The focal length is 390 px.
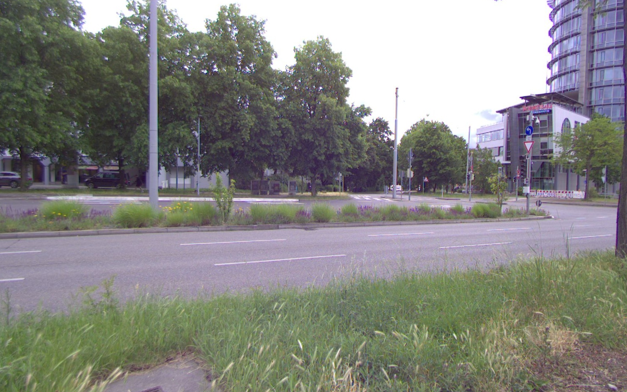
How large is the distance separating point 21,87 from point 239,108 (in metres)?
14.0

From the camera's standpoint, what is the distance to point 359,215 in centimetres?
1717

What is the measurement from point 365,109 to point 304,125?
20.3 feet

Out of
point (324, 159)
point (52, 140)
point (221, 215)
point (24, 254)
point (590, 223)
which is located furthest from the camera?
point (324, 159)

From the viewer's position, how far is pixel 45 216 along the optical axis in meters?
12.2

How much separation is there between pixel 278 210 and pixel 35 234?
25.7 ft

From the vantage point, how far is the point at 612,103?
245 ft

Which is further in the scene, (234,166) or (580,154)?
(580,154)

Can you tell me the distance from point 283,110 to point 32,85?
17516mm

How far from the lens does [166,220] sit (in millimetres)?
13185

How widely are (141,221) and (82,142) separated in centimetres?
1905

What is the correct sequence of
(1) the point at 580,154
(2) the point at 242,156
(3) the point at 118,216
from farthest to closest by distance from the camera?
(1) the point at 580,154, (2) the point at 242,156, (3) the point at 118,216

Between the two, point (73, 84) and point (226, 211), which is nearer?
point (226, 211)

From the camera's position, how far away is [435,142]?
61.4 metres

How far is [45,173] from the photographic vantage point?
47.1 meters

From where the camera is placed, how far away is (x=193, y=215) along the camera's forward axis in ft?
45.1

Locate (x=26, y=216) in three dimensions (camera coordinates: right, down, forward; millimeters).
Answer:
(-9132, 633, 12372)

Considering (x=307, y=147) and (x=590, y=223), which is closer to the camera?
(x=590, y=223)

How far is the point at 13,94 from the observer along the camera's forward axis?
2314cm

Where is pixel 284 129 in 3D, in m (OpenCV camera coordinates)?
(-2.49, -5.58, 33.52)

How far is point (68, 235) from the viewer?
36.2ft

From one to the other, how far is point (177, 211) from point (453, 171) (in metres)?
55.7

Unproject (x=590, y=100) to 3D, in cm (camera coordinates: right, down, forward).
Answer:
(5495, -1810, 7630)
